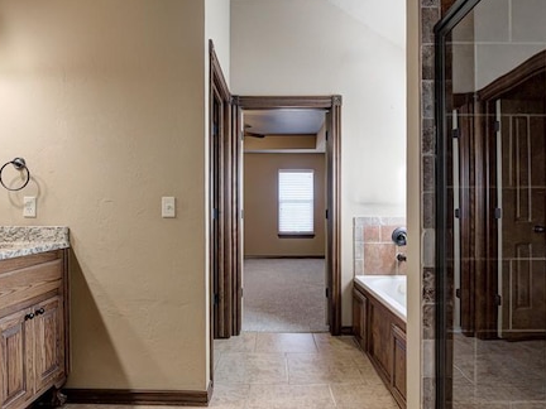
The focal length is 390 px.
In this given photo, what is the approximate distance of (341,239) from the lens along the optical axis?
347 cm

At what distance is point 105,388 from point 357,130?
2752 millimetres

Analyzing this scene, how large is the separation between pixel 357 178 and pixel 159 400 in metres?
2.34

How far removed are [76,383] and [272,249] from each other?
7.01 m

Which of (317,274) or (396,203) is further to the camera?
(317,274)

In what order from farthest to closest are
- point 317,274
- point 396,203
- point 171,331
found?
point 317,274, point 396,203, point 171,331

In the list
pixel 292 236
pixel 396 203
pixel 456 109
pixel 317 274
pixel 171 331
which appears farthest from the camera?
pixel 292 236

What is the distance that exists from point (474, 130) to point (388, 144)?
1.94m

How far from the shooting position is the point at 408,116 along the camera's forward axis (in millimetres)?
1795

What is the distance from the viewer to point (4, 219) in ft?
7.36

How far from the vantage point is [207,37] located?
2363 mm

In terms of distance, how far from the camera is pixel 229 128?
3404 mm

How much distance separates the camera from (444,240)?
1.66 meters

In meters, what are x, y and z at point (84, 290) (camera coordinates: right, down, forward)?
(-1.08, 0.49, 2.22)

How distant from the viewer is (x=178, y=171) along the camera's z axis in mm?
2219

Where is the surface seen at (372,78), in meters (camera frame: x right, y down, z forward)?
(0.88, -1.12, 3.55)

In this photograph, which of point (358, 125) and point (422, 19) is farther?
point (358, 125)

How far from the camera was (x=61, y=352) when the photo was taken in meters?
2.14

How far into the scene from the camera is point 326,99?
353 centimetres

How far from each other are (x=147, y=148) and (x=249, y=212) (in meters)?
6.86

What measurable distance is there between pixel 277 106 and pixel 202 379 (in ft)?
7.70

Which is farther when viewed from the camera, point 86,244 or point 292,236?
point 292,236

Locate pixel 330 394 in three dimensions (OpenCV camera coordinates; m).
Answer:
(0.34, 1.13, 2.31)
